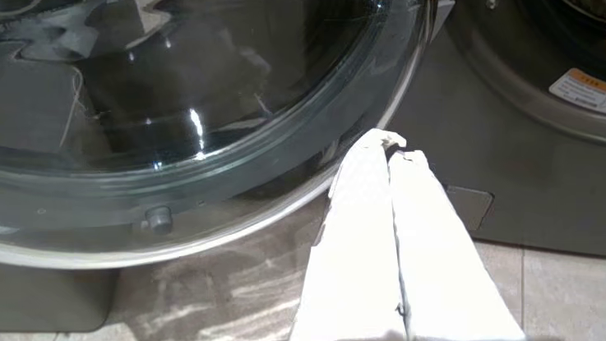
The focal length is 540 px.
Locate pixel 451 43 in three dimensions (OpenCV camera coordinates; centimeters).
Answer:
(15.6, -13.4, 56.4)

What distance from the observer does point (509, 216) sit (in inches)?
31.19

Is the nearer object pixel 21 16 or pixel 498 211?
pixel 21 16

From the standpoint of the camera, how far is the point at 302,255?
2.874 ft

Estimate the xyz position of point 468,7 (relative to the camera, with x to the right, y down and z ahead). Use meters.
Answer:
(0.173, -0.171, 0.562)

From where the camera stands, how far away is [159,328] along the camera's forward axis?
0.813 metres

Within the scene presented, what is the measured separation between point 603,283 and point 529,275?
0.119m

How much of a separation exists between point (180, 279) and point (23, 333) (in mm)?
236

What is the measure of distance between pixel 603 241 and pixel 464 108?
37.1 centimetres

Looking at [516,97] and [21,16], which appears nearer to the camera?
[21,16]

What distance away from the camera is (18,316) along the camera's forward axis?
753 mm

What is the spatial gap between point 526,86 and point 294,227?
1.453ft

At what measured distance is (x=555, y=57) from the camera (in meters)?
0.589

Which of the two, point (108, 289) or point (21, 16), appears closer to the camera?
point (21, 16)

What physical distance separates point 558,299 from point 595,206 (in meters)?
0.171

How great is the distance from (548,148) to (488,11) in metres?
0.202

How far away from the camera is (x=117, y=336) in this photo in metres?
0.809

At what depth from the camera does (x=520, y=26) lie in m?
0.566

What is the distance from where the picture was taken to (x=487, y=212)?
796 millimetres

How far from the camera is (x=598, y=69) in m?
0.597

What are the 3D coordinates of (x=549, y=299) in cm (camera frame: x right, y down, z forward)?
(38.6, 20.3, 81.4)
